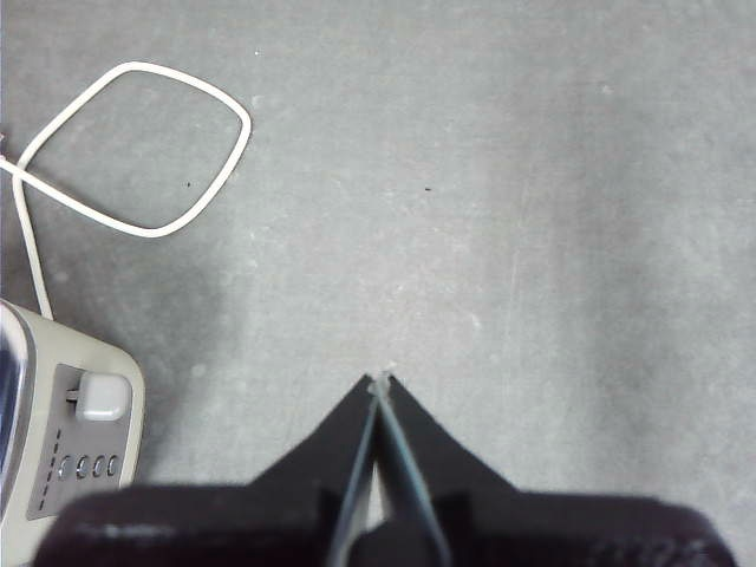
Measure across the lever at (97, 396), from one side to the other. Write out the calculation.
Real span ≈ 2.7 cm
Opposite edges: (95, 421), (101, 372)
Span in pixels = √((101 − 95)² + (421 − 372)²) = 49 px
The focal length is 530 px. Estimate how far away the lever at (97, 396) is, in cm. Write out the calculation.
Distance from the camera = focal length × real span ÷ span in pixels = 530 × 2.7 ÷ 49 = 29.2 cm
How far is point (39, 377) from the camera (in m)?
0.28
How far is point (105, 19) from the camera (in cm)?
54.8
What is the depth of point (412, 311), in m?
0.48
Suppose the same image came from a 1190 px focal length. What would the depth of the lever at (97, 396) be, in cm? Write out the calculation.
Distance from the camera = focal length × real span ÷ span in pixels = 1190 × 2.7 ÷ 49 = 65.6 cm
